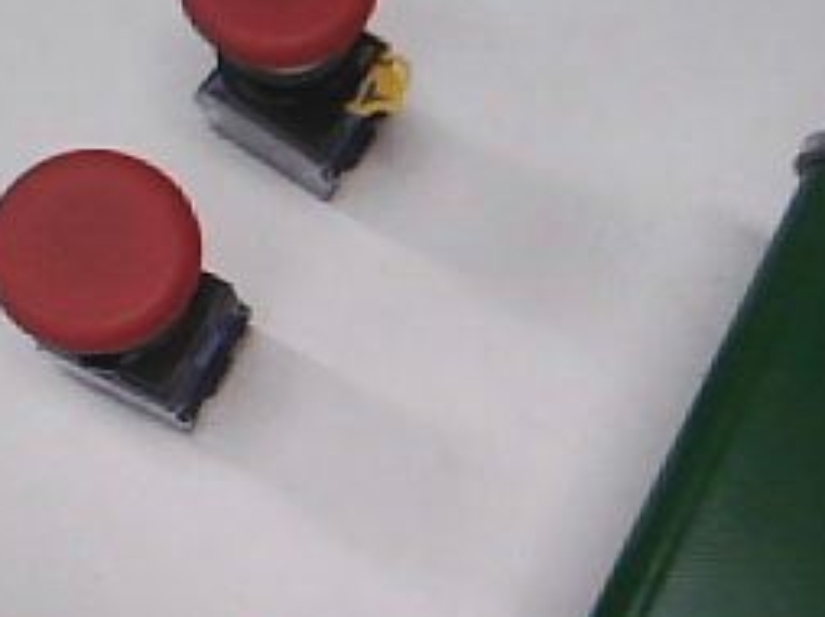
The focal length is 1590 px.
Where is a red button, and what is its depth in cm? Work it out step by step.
Position in the image: (92, 232)
Edge pixels: (92, 151), (92, 352)
Size in the image = 352 - 151 = 201 px
Actual size ≈ 3.8 cm
Distance from the camera = focal length · actual size / size in the image = 1590 · 3.8 / 201 = 30.1 cm
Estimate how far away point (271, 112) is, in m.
0.341
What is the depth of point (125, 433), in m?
0.359
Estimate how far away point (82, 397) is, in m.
0.360
